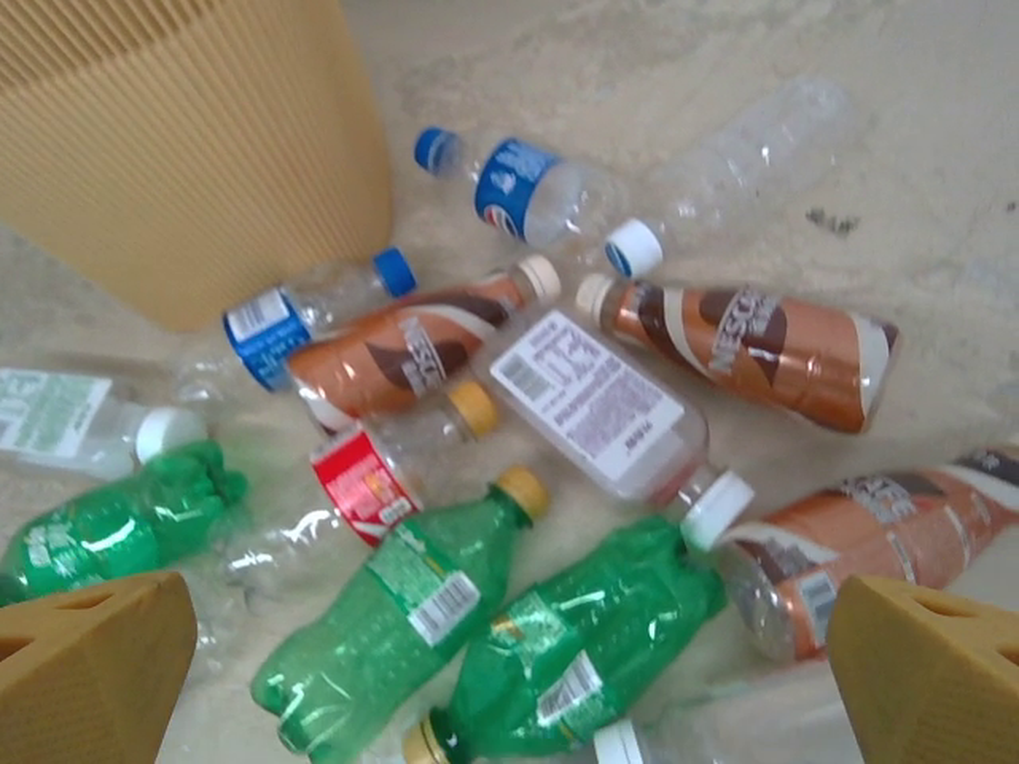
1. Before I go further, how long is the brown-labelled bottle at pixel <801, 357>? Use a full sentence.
Judging from the image, the brown-labelled bottle at pixel <801, 357> is about 16.2 centimeters long.
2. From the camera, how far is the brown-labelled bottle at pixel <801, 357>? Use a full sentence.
From the viewpoint of this photo, the brown-labelled bottle at pixel <801, 357> is 29.3 centimeters away.
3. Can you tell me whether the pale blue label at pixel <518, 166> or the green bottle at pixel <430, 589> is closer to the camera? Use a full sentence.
From the camera's viewpoint, the closer of the pale blue label at pixel <518, 166> and the green bottle at pixel <430, 589> is the green bottle.
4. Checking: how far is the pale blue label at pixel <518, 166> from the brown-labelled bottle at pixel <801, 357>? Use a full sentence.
The 3D distance between the pale blue label at pixel <518, 166> and the brown-labelled bottle at pixel <801, 357> comes to 19.7 centimeters.
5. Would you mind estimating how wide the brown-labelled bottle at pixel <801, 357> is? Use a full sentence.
The real width of the brown-labelled bottle at pixel <801, 357> is roughly 5.1 centimeters.
